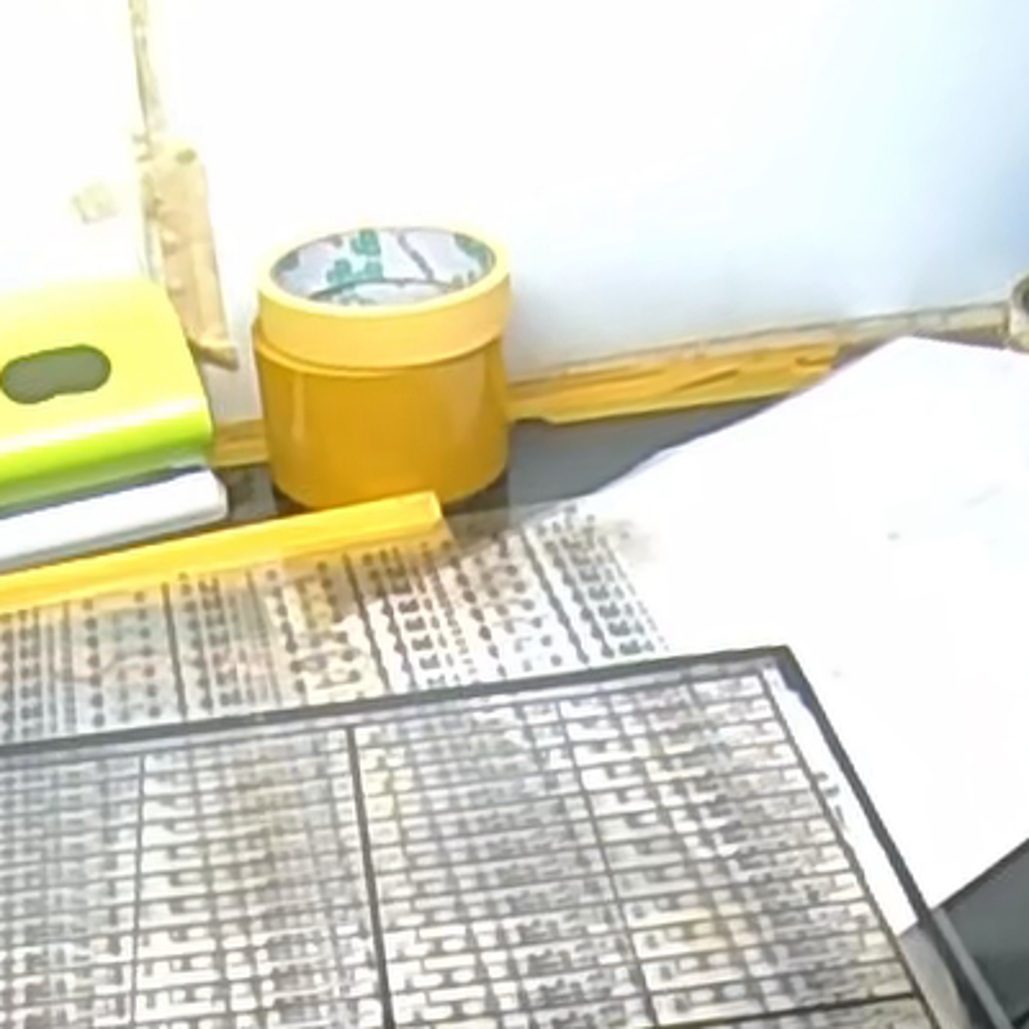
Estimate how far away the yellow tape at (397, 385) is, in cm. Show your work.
Endpoints: (377, 224), (377, 501)
True span: about 10.3 cm
Span in pixels = 501 - 224 = 277 px
Focal length: about 1700 px
Distance = focal length * true span / span in pixels = 1700 * 10.3 / 277 = 63.2 cm
